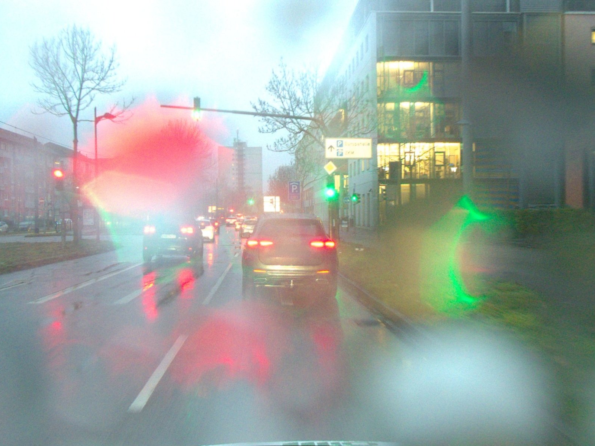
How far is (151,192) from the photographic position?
19830 mm

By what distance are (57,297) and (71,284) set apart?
7.16 ft

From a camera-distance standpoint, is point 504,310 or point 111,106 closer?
point 504,310

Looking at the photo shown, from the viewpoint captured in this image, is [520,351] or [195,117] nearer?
[520,351]

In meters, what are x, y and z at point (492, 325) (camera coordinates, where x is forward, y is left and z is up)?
(7.23, -2.34, -1.18)

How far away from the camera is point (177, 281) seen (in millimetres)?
19908

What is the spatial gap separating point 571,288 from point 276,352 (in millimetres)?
5781

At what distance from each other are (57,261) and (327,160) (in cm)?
1115

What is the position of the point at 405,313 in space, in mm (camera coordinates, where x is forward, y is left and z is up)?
(8999, -1626, -1290)

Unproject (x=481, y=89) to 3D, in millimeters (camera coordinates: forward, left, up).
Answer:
(53678, -16471, 11455)

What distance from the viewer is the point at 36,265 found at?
59.8ft

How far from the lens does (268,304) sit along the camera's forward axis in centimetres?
1062

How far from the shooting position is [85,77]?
27.6 meters

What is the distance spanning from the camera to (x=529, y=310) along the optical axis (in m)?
8.13

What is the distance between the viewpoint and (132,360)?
634 cm

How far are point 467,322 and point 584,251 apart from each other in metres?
15.4

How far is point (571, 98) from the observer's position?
54122 millimetres

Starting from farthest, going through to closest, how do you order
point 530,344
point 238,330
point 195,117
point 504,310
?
1. point 195,117
2. point 238,330
3. point 504,310
4. point 530,344

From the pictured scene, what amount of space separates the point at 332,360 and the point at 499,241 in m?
20.4

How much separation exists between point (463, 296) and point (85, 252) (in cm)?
1777

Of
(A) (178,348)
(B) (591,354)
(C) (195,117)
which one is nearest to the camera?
(B) (591,354)

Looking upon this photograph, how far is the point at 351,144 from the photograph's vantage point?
25.0 m

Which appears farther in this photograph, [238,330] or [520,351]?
[238,330]
